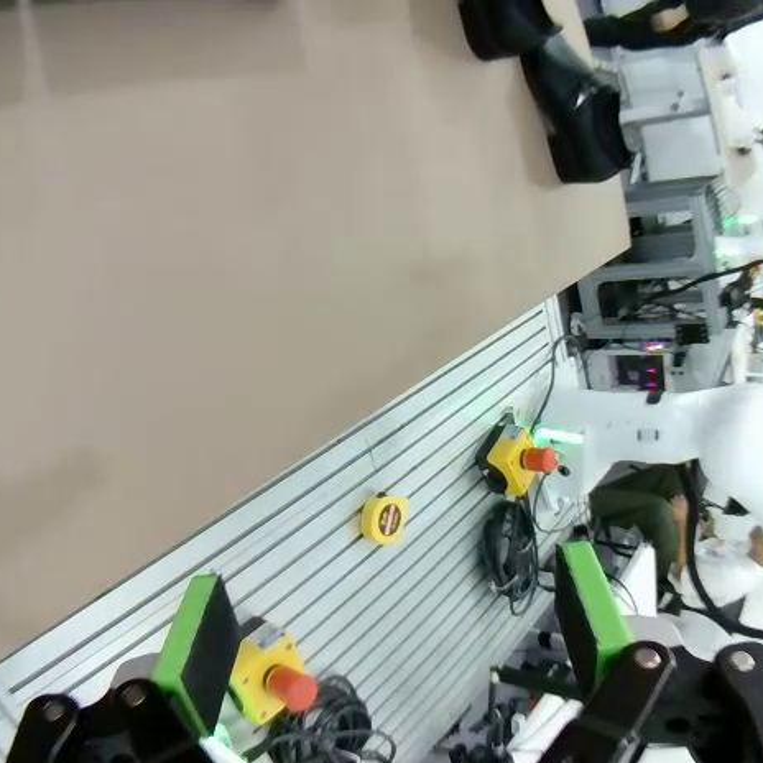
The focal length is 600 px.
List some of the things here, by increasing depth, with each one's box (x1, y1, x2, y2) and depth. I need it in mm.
black leather shoe: [521, 35, 631, 183]; 693 mm
yellow tape measure: [360, 493, 409, 546]; 702 mm
black cable coil: [480, 500, 539, 615]; 897 mm

